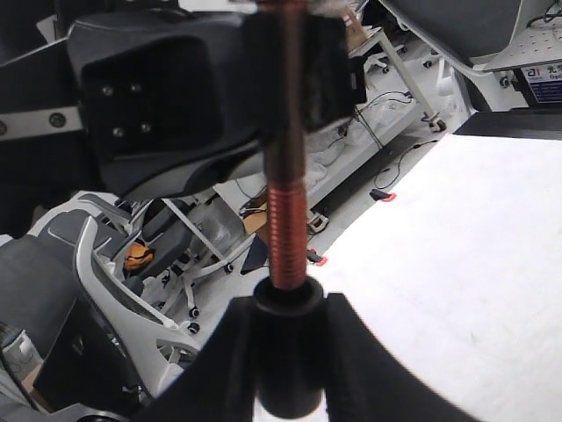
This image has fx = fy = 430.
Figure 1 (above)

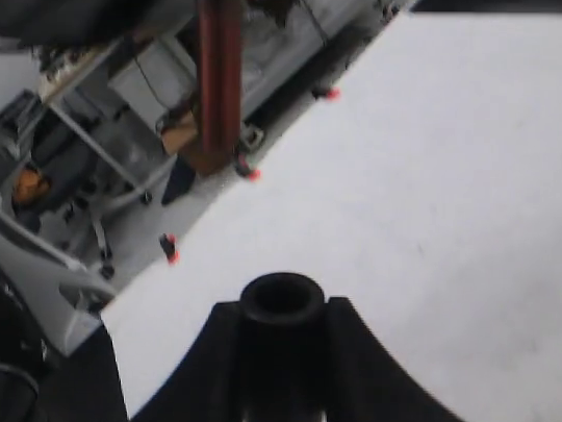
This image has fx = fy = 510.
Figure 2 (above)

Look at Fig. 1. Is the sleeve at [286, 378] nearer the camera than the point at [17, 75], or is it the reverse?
sleeve at [286, 378]

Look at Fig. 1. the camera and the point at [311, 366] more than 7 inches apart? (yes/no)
no

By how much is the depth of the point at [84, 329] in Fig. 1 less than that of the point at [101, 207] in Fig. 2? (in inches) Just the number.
73.7

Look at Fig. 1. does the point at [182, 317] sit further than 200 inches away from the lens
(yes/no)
no

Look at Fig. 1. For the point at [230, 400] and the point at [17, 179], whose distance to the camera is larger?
point at [17, 179]

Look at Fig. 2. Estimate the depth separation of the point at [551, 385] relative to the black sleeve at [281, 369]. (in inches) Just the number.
8.4

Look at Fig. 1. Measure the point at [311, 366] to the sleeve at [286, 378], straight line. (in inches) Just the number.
0.3

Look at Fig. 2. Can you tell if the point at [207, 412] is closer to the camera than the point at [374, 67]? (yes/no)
yes

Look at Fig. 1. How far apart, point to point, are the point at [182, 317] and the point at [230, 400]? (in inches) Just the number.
111.0

